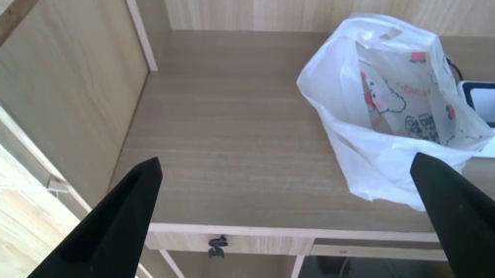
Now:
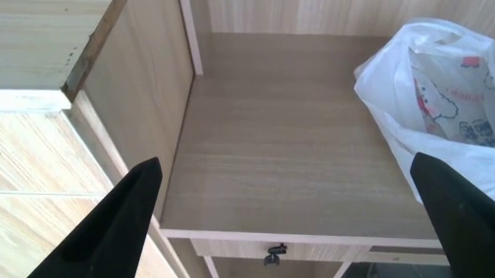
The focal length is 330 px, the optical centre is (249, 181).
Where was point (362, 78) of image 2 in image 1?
[305, 73]
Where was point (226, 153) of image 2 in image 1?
[173, 147]
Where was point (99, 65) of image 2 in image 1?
[2, 56]
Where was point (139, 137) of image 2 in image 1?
[66, 129]
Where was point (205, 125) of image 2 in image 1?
[154, 120]
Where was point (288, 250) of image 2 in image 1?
[231, 242]
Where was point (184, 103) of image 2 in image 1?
[135, 98]
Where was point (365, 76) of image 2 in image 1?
[308, 71]
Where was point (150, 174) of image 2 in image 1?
on the gripper
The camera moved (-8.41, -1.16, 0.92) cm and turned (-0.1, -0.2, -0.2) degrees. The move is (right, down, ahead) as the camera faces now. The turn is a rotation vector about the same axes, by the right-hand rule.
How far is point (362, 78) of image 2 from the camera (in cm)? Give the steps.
Match in image 1: (305, 73)
Lens distortion: small
With the camera's turn undone = (305, 73) rotated by (0.1, 0.2, 0.2) degrees = (307, 72)
Shift in x = 307 - 362 = -55 px
Pixels from centre = 307 - 249 = 58 px
Depth = (focal length · move right - pixels from centre · move ahead) / shift = (330 · (-8.41) - 58 · 0.92) / (-55) = (-2775.3 - 53.36) / (-55) = -2828.66 / (-55) = 51.4 cm
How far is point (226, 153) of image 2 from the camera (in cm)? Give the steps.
Match in image 1: (173, 147)
Lens distortion: small
With the camera's turn undone = (173, 147) rotated by (0.1, 0.2, 0.2) degrees = (174, 146)
Shift in x = 174 - 226 = -52 px
Pixels from centre = 174 - 249 = -75 px
Depth = (focal length · move right - pixels from centre · move ahead) / shift = (330 · (-8.41) - (-75) · 0.92) / (-52) = (-2775.3 - (-69)) / (-52) = -2706.3 / (-52) = 52.0 cm
